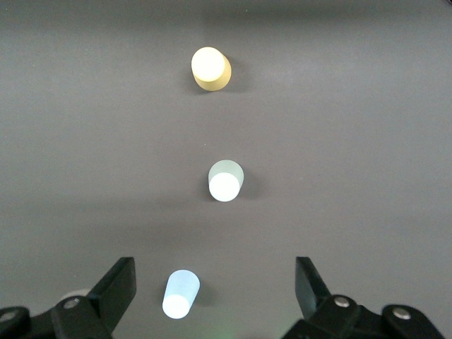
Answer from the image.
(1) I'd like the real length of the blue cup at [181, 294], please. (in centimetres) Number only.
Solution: 10.5
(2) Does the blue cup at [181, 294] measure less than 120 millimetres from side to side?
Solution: yes
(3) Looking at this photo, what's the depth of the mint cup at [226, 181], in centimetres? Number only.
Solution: 49.0
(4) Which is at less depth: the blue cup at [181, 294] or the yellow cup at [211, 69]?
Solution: yellow cup
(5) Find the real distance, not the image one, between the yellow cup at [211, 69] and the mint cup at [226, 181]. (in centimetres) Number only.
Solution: 19.6
